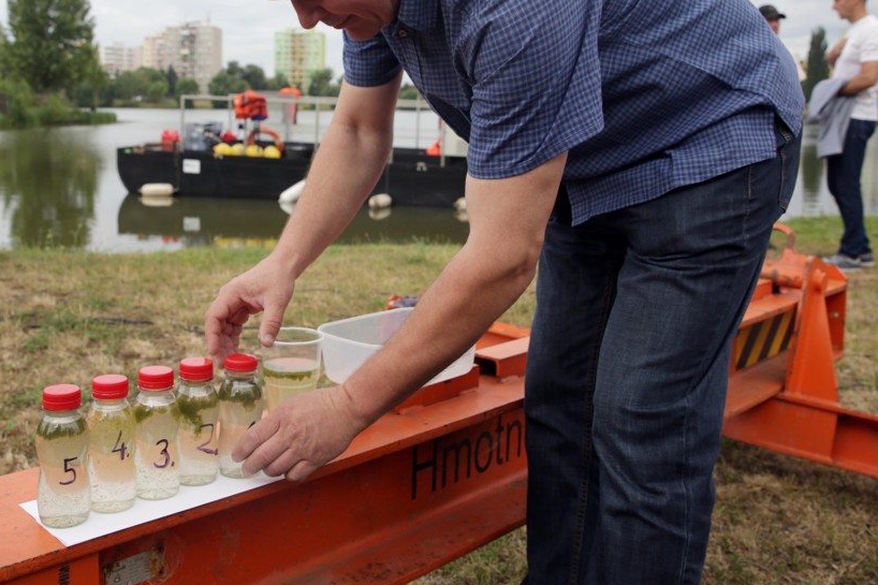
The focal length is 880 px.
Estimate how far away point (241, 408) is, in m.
1.661
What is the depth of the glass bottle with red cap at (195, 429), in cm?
159.5
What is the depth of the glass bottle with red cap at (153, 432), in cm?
151.9
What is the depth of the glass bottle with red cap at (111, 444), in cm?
145.9
